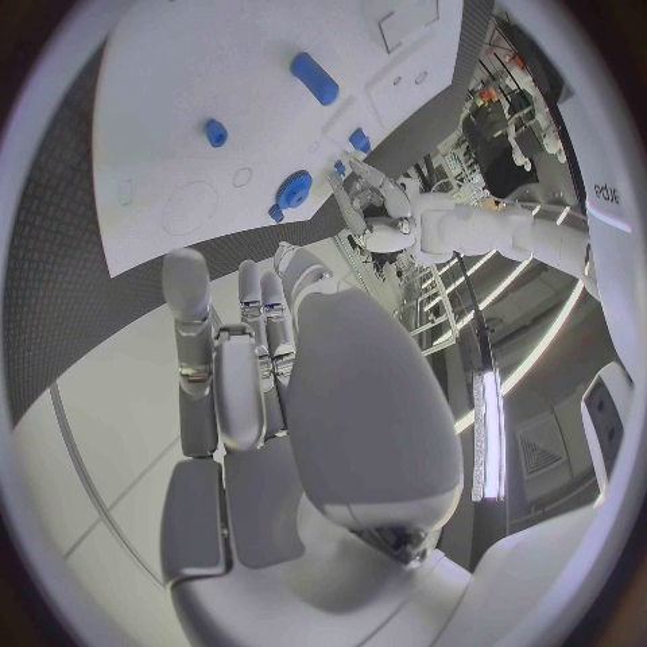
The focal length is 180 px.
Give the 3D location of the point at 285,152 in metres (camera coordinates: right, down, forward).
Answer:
(-0.038, -0.161, 0.177)

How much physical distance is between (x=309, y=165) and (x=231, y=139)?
13.8cm

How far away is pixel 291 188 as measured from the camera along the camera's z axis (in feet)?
0.761

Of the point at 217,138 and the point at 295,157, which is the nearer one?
the point at 217,138

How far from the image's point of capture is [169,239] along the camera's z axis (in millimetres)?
158

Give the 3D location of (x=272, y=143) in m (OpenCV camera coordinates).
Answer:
(-0.047, -0.152, 0.153)

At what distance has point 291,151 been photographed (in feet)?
0.596

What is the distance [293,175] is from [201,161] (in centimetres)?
13.8

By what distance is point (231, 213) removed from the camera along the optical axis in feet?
0.684

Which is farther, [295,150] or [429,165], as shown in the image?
[429,165]

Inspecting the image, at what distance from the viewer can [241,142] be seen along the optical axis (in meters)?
0.127

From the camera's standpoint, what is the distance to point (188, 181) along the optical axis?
0.121 m

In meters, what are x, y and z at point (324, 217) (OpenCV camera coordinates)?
(0.020, -0.240, 0.483)

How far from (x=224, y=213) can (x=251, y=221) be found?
0.207ft

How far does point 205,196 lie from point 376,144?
11.73 inches

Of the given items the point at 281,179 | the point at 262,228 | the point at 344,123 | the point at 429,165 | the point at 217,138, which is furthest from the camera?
the point at 429,165

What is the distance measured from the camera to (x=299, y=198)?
25.7cm

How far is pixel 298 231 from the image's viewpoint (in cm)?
44.7

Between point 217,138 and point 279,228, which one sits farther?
point 279,228

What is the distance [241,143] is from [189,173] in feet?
0.172

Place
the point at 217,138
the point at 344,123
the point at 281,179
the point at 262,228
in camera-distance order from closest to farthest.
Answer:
the point at 217,138 → the point at 344,123 → the point at 281,179 → the point at 262,228

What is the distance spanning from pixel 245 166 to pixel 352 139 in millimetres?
153

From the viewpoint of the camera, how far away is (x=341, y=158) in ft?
0.827
